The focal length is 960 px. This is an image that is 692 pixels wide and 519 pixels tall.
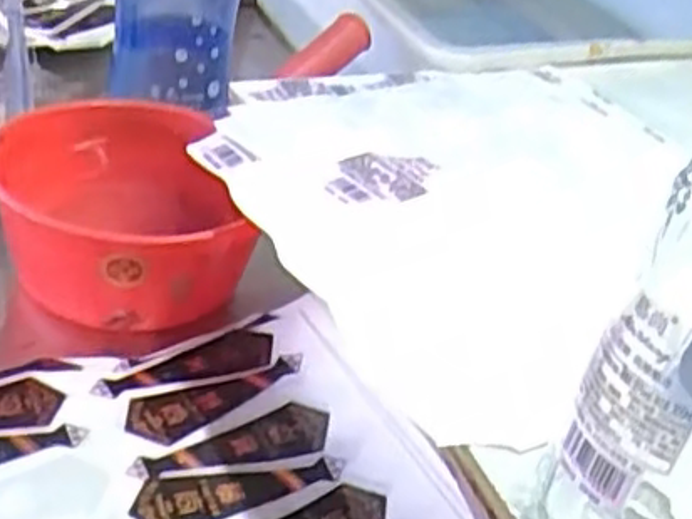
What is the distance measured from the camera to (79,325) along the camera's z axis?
586 mm

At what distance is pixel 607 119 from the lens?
2.240ft

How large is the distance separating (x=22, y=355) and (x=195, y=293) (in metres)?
0.10

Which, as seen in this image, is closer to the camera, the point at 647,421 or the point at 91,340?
the point at 647,421

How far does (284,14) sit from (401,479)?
0.68 metres

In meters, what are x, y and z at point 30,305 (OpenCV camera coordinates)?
(-0.190, 0.028, 0.596)

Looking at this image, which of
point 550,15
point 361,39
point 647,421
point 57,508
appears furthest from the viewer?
point 550,15

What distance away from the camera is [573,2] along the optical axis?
1.23 meters

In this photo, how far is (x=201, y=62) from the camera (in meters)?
0.71

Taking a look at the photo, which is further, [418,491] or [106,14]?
[106,14]

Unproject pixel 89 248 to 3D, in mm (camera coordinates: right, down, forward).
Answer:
(-138, -6, 530)

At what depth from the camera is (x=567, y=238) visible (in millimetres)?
594

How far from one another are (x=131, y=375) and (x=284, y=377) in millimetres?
86

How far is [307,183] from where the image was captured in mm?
546

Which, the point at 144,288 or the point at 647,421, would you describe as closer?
the point at 647,421

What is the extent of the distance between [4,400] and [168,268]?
0.11 metres

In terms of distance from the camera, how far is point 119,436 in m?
0.51

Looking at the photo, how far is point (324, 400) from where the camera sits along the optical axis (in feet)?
1.80

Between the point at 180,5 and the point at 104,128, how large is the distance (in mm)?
125

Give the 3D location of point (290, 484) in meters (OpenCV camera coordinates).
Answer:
(-0.028, 0.117, 0.502)

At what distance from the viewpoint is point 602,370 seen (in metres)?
0.30

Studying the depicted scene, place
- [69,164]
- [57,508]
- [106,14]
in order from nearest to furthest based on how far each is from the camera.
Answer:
[57,508], [69,164], [106,14]

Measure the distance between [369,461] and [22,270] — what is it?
0.23 m
